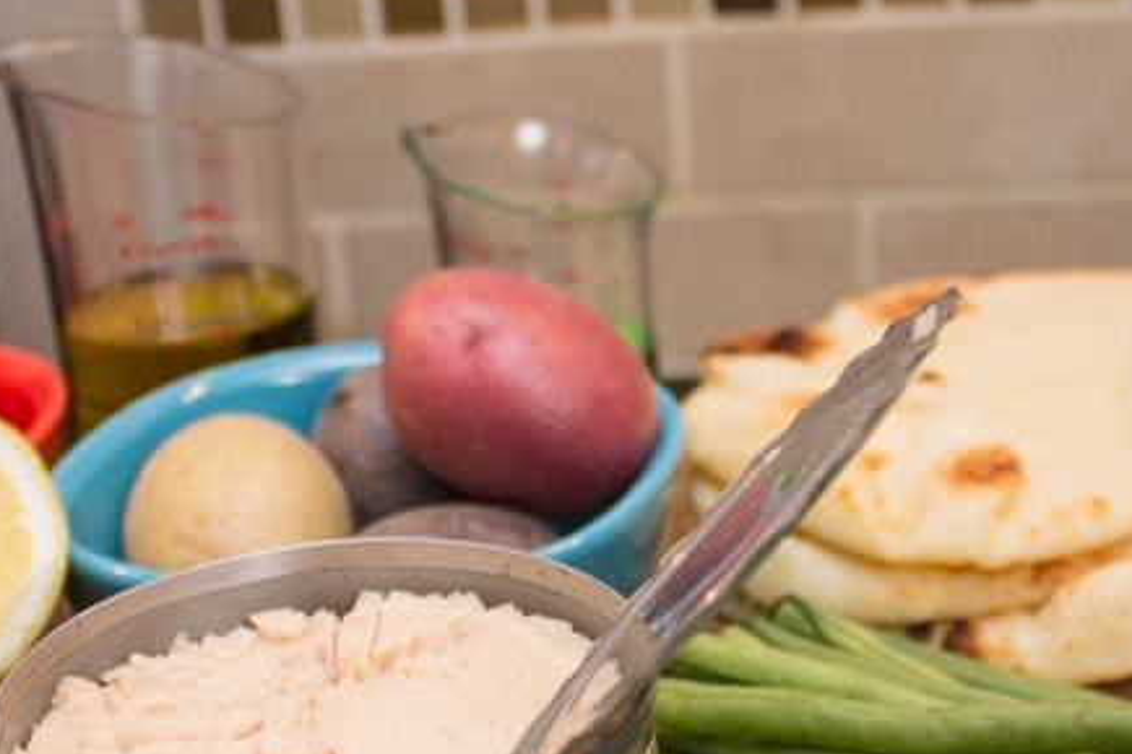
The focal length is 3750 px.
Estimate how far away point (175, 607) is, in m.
0.544
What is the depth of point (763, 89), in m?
0.745
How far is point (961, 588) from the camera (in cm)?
60.0
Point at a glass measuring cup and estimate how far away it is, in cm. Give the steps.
Position in the image: (160, 204)
Edges: (113, 35), (196, 370)
Apparent size = √((196 - 113)² + (370 - 35)²) = 345 px
True size ≈ 6.4 cm
Depth = focal length × true size / apparent size = 3750 × 6.4 / 345 = 69.6 cm
